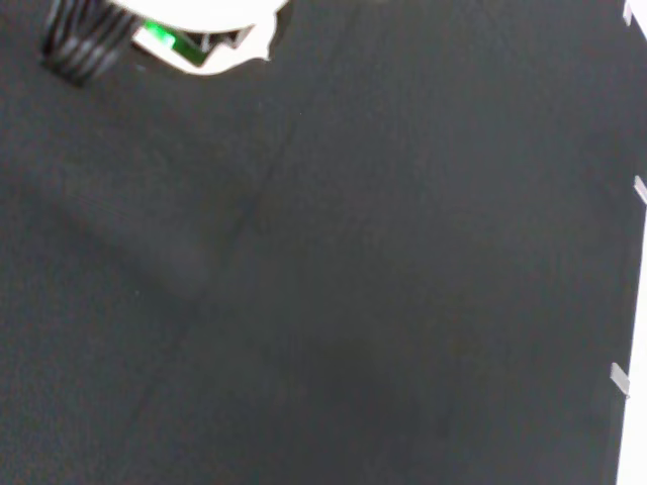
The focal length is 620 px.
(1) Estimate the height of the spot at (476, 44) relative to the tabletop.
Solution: roughly 0.0 cm
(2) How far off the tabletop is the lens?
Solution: roughly 28.1 cm
